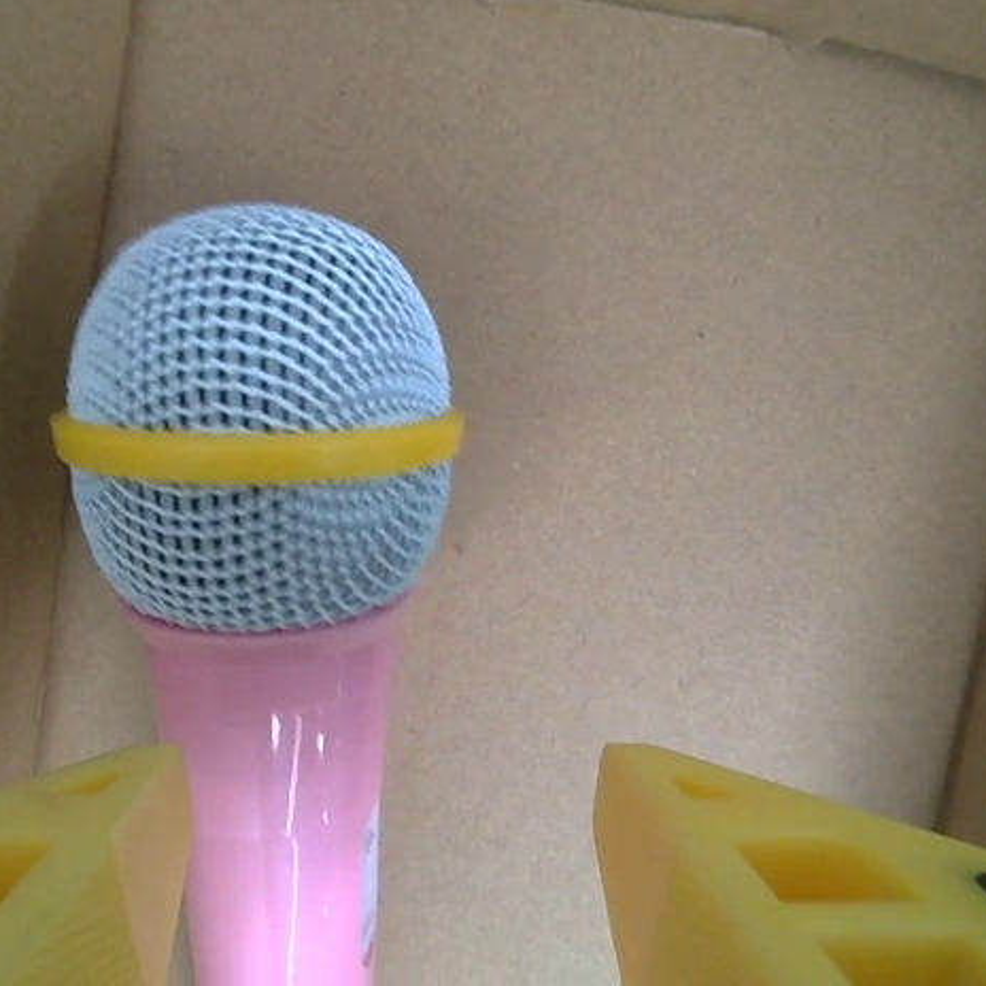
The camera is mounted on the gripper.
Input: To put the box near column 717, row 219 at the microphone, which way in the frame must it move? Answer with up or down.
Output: Down
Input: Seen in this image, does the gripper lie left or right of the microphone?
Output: Right
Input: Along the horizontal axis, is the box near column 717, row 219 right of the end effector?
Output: Yes
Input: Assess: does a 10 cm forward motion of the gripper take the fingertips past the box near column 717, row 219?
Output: Yes
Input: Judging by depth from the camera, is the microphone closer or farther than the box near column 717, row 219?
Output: Closer
